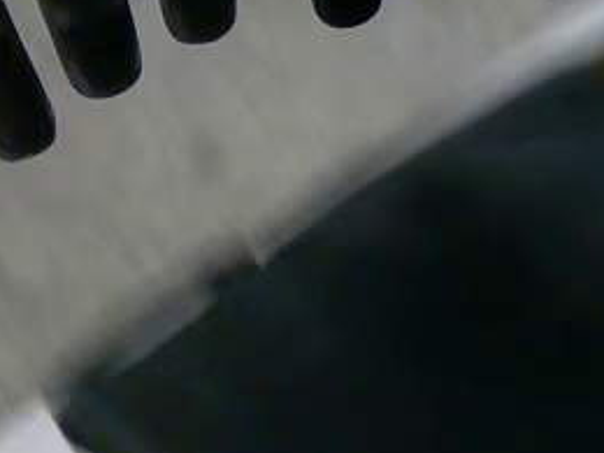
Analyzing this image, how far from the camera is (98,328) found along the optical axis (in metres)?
0.613

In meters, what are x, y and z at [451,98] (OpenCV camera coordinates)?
(0.126, -0.105, 0.774)

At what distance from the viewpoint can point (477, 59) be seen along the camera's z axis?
0.792 metres

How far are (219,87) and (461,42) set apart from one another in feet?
0.755

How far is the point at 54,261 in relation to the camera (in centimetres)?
60.3

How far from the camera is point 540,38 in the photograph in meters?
0.807

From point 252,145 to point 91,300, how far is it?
0.535 feet

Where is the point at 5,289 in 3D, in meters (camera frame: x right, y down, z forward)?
(-0.185, 0.041, 0.586)

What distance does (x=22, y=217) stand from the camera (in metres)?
0.595

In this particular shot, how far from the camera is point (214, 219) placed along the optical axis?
661 millimetres

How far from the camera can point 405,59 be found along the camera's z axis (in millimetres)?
753

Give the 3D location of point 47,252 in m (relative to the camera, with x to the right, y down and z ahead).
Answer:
(-0.162, 0.018, 0.600)

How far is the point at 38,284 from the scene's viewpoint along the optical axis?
59.6 cm

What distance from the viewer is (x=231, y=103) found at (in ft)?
2.208

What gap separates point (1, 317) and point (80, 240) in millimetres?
71
